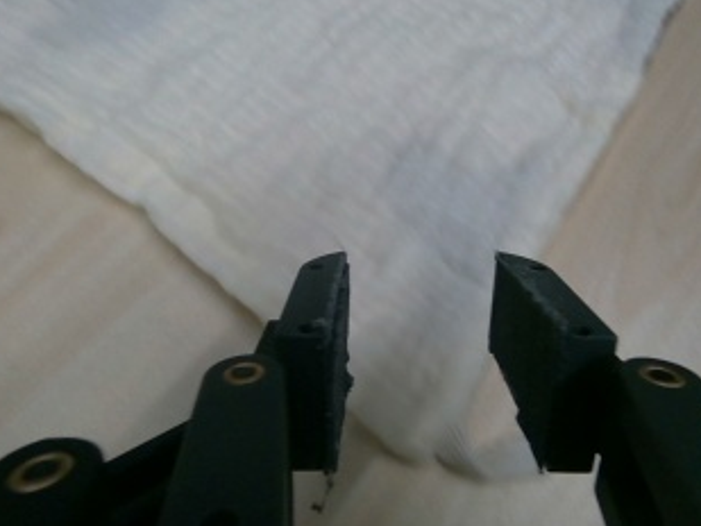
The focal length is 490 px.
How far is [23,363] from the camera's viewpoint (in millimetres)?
136

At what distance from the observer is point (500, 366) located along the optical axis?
97mm

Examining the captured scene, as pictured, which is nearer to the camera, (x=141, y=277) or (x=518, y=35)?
(x=141, y=277)

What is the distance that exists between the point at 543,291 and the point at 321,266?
0.04m

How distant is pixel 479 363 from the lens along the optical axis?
0.14 meters

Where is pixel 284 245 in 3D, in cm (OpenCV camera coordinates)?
(-2.0, -0.5, 15.6)

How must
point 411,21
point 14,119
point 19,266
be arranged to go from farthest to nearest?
1. point 411,21
2. point 14,119
3. point 19,266

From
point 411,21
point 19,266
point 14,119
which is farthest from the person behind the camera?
point 411,21

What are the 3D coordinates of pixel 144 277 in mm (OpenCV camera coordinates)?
(-60, 4, 148)

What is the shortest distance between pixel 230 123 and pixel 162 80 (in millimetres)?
31

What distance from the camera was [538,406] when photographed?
79 millimetres

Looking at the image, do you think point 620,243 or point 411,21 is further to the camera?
point 411,21

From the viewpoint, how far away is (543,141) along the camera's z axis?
7.15 inches

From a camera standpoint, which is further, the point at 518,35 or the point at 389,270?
the point at 518,35

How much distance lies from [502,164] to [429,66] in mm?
51

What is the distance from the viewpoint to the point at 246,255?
153mm

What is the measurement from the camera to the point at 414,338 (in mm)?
146

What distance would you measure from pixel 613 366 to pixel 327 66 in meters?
0.16

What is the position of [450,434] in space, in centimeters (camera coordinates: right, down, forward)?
(2.8, 4.8, 13.5)

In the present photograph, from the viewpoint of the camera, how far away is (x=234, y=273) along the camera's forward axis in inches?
5.93

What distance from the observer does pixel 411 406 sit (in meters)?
0.14

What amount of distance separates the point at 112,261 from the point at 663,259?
18.0 cm

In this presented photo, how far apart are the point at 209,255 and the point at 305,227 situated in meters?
0.03
